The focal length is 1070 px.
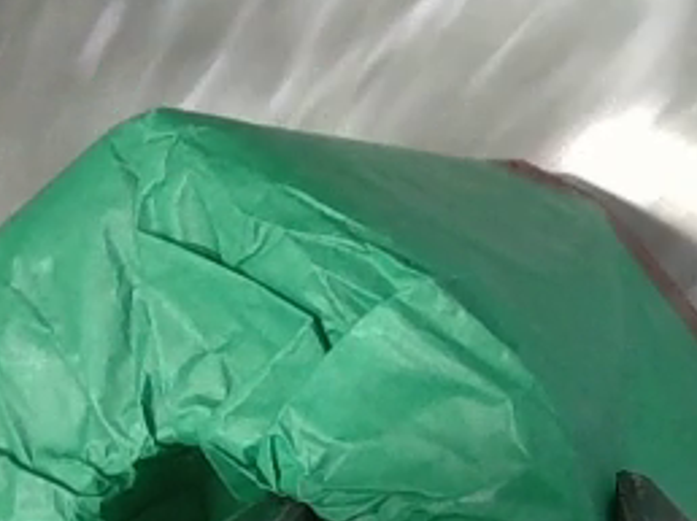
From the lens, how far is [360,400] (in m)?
0.118

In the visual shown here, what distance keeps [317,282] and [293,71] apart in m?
0.156

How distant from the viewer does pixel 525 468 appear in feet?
0.366

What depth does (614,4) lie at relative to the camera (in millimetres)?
231

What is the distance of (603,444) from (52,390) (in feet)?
0.227

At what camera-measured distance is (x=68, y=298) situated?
138 millimetres

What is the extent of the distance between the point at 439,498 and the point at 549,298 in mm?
32

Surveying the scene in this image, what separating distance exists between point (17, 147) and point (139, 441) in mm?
196

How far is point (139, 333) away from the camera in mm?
132

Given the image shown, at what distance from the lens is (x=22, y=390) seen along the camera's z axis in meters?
0.141

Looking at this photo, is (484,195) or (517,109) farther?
(517,109)

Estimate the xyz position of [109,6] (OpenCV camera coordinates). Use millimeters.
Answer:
(-61, -65, 294)

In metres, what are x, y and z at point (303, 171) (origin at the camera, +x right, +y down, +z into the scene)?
(-0.005, -0.010, 0.128)

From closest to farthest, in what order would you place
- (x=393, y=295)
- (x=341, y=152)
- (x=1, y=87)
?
(x=393, y=295) → (x=341, y=152) → (x=1, y=87)

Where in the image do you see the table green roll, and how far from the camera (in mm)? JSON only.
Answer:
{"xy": [325, 403], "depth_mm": 120}

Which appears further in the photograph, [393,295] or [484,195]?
[484,195]

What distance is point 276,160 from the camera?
128mm

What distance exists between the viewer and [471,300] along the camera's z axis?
0.117m
